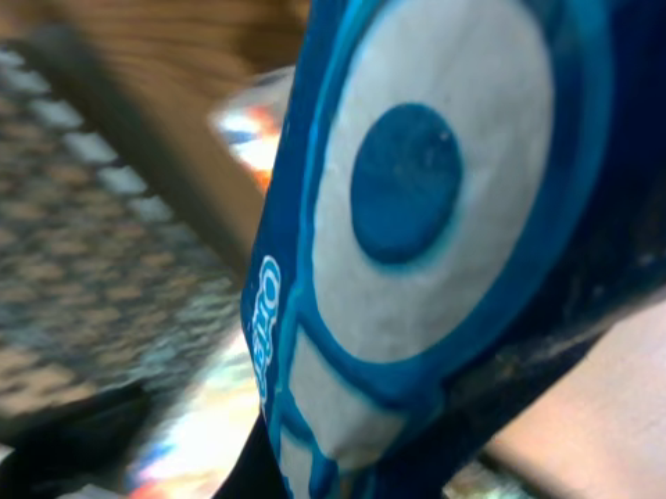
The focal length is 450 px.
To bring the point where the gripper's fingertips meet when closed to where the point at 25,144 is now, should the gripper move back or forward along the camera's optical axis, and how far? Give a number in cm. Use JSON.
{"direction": "forward", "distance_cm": 22.1}

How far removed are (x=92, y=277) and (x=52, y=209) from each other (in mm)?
65

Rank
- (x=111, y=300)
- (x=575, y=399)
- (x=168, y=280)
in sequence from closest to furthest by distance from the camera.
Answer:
(x=575, y=399)
(x=111, y=300)
(x=168, y=280)

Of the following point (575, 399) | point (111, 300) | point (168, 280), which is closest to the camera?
point (575, 399)

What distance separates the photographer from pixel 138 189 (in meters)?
0.38

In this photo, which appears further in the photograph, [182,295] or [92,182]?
[182,295]

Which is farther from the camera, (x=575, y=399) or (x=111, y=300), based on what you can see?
(x=111, y=300)

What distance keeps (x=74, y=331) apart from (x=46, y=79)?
20.1cm

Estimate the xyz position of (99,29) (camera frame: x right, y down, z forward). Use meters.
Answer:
(-0.152, -0.143, 0.283)

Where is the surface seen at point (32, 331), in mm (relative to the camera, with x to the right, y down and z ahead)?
(-240, 66, 346)

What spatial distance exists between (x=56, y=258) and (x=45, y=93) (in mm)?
125

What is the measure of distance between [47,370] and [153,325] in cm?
9.3

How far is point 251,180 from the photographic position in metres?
0.31

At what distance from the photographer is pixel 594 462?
259mm

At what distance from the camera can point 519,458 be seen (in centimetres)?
38.2

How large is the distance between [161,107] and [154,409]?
0.686ft

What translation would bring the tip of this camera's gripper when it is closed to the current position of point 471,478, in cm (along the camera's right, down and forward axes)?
(13.4, 18.2, 33.3)

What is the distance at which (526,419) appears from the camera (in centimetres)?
28.7

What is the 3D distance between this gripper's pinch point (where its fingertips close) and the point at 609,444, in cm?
19.9

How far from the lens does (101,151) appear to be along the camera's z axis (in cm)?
35.2

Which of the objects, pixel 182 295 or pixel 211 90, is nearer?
pixel 211 90

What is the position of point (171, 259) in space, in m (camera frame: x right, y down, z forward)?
(-0.153, 0.010, 0.418)

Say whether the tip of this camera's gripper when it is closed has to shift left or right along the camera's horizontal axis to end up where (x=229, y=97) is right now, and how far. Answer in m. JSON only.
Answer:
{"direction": "left", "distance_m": 0.047}

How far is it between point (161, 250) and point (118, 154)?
0.309 feet

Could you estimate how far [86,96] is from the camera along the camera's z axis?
328 millimetres

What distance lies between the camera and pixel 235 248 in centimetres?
46.9

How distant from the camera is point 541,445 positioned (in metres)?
0.31
